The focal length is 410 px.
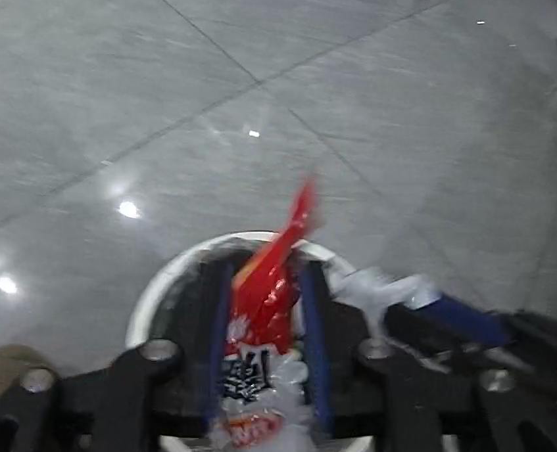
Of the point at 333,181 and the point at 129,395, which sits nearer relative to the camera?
the point at 129,395

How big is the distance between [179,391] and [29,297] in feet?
1.930

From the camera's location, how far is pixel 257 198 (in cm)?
72.7

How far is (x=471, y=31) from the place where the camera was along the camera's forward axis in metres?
1.385

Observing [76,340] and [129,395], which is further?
[76,340]

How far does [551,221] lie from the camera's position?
96.2cm

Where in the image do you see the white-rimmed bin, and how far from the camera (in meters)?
(167, 288), 0.343 meters

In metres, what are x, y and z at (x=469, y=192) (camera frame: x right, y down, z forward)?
(0.462, -0.068, 0.901)

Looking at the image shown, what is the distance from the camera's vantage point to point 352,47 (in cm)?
104.6

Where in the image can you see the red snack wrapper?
[268, 295]

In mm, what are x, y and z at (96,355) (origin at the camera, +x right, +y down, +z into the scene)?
(-261, 197, 529)

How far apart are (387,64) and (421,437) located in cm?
114.7

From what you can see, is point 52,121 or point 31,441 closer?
point 31,441

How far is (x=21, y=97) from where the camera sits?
68.0 centimetres

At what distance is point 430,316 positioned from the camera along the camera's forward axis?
0.592ft

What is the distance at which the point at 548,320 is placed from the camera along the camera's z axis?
19.7 centimetres

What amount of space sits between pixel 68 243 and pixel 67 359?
0.188 m

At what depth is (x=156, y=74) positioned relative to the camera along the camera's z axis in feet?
2.637

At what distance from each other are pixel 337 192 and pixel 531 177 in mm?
674
